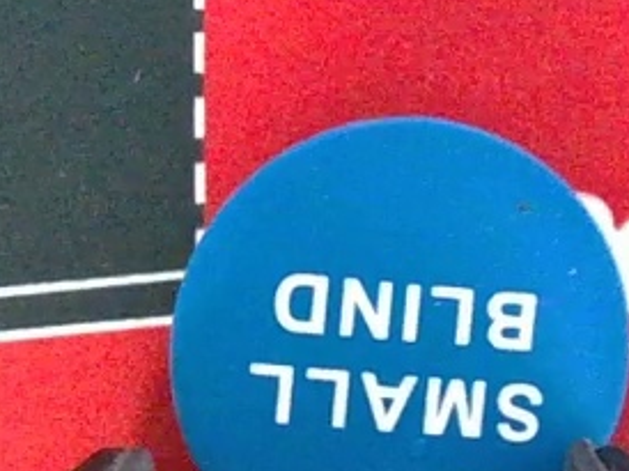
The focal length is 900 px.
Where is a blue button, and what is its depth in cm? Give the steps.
Pixel: (400, 315)
Edge pixels: (173, 349), (627, 349)
Apparent span = 627 - 173 = 454 px
Actual span ≈ 4.8 cm
Depth = focal length × actual span / apparent span = 900 × 4.8 / 454 = 9.5 cm
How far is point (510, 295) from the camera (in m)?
0.094
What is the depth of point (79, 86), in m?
0.104
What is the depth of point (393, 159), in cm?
9.6
